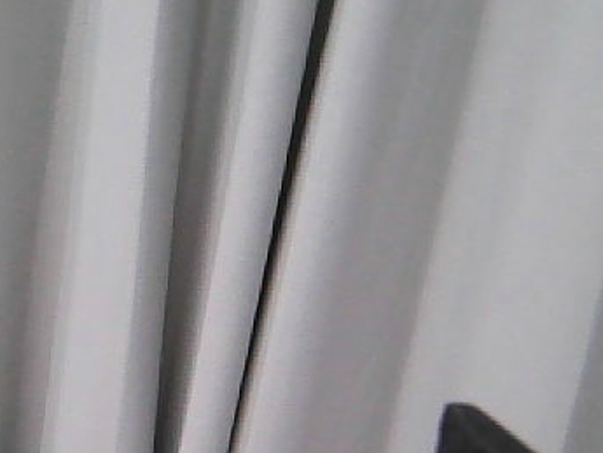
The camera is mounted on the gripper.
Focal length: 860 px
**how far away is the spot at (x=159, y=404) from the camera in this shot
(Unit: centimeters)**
67.0 cm

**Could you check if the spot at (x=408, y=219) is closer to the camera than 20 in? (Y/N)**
N

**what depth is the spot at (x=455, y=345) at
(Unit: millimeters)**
669 mm

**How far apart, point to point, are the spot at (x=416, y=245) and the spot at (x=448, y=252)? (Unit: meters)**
0.024 m

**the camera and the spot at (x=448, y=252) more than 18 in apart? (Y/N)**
Y

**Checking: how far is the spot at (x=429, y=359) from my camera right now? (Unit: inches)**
26.7 in

